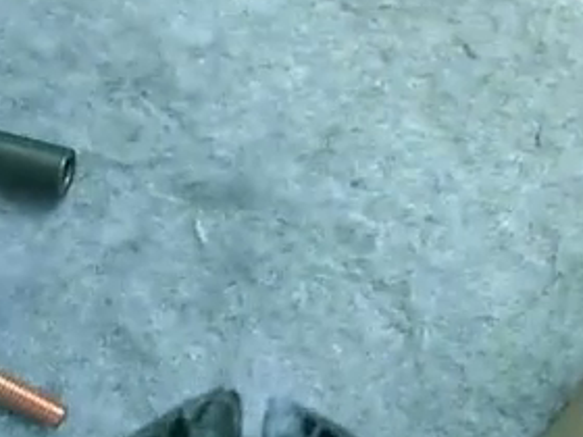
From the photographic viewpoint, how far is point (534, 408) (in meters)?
0.33

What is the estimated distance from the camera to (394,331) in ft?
1.08

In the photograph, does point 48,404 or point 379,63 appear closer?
point 48,404

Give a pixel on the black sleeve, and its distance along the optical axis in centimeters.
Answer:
(17,163), 31.4 centimeters

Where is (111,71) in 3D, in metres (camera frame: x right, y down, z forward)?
(-0.064, -0.052, 0.338)

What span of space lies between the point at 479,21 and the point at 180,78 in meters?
0.12

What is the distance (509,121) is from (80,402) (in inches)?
7.24

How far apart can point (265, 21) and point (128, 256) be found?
0.10 meters

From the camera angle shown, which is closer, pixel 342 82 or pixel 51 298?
pixel 51 298

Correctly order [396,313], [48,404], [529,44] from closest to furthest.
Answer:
[48,404] → [396,313] → [529,44]

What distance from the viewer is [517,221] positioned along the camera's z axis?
1.121 feet

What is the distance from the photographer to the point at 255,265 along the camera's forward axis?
32.9 cm

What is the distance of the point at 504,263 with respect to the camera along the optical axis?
0.34 meters

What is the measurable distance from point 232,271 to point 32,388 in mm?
76

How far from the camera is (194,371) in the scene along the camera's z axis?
1.047 ft

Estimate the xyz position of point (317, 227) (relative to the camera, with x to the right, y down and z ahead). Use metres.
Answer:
(0.009, 0.003, 0.334)

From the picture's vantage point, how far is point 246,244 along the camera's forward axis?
33.0 centimetres

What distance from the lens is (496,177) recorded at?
344mm
